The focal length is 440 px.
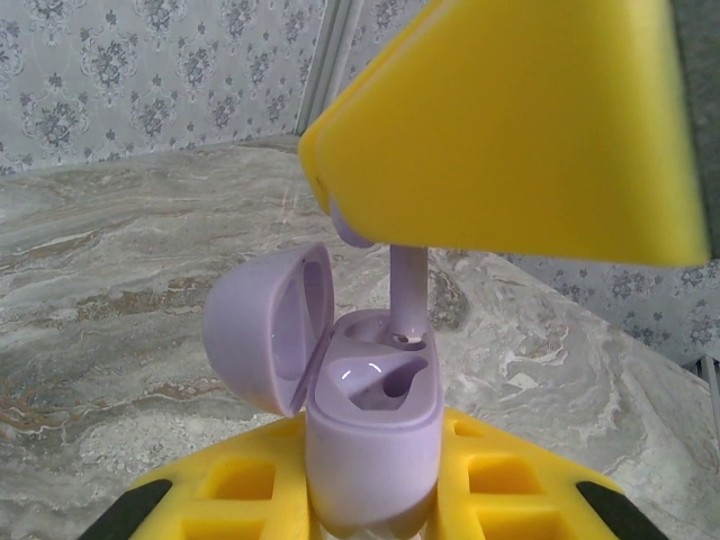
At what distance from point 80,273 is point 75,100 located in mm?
232

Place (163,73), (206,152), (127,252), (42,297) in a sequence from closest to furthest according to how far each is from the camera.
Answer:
(42,297) < (127,252) < (163,73) < (206,152)

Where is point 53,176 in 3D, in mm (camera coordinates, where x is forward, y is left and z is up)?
(452, 323, 98)

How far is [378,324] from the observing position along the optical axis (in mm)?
91

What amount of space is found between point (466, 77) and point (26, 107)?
1.806 ft

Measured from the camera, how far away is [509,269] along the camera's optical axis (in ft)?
2.04

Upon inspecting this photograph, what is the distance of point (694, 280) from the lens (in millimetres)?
594

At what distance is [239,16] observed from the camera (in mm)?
587

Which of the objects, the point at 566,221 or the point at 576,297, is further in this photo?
the point at 576,297

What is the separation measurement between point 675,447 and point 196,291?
1.589ft

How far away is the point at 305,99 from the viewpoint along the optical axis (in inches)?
31.15

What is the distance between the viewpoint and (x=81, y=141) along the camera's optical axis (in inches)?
19.75

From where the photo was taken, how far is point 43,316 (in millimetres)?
317

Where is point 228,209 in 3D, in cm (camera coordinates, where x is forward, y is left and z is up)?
(51.1, 15.8, 7.1)

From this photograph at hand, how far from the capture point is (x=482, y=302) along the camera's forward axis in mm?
531

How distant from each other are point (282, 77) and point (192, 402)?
0.58m

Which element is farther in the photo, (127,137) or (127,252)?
(127,137)
